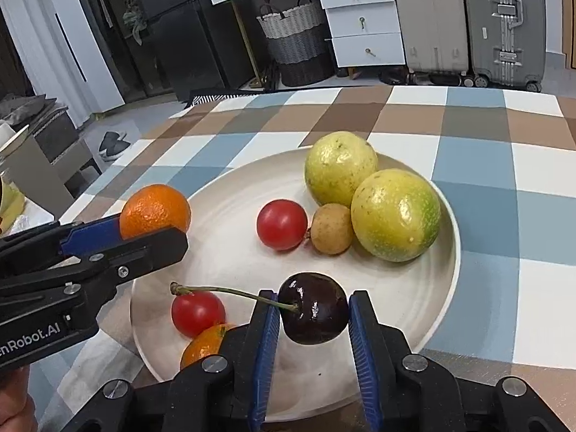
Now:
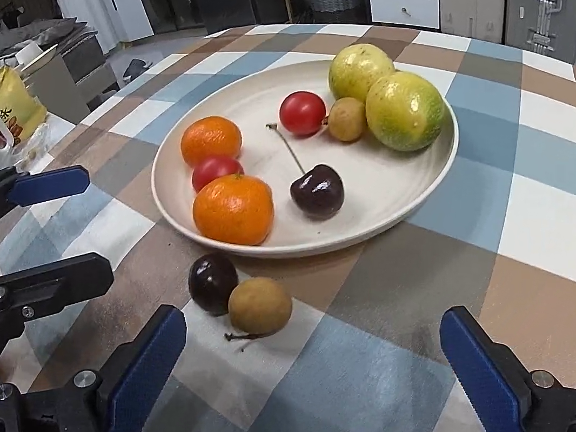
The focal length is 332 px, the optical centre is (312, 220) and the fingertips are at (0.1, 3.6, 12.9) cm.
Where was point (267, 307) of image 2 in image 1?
out of view
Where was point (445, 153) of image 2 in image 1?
[447, 258]
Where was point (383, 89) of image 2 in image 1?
[369, 200]
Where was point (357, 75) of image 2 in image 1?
[337, 176]
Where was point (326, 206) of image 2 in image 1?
[322, 337]
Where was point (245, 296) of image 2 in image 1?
out of view
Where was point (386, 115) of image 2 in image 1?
[377, 231]
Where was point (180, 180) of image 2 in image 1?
[160, 316]
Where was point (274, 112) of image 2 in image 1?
[251, 223]
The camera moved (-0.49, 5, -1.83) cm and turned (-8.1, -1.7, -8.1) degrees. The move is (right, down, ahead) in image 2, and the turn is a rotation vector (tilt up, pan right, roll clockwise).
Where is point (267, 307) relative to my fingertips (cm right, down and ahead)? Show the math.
Match in image 1: out of view, so can't triangulate
Estimated depth ≈ 14.4 cm
Right of the camera = (x - centre x) · depth / focal length = (267 - 312) · 14.4 / 332 = -2.0 cm
Down from the camera = (y - centre y) · depth / focal length = (307 - 220) · 14.4 / 332 = 3.8 cm
From the fingertips = (right, down, depth) - fingertips = (-2.0, 3.8, 14.4) - (0.1, 3.6, 12.9) = (-2.1, 0.2, 1.5) cm
If I closed now, would that point be between the fingertips? maybe
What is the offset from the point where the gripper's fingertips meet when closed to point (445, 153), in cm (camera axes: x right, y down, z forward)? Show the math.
Match in image 1: (447, 258)
Lens distortion: too large to triangulate
Estimated depth ≈ 19.3 cm
Right of the camera ≈ 8.3 cm
Down from the camera ≈ -4.1 cm
From the fingertips = (right, down, depth) - fingertips = (8.3, -4.1, 19.3) - (0.1, 3.6, 12.9) = (8.2, -7.7, 6.4) cm
If I closed now, would that point be between the fingertips? no
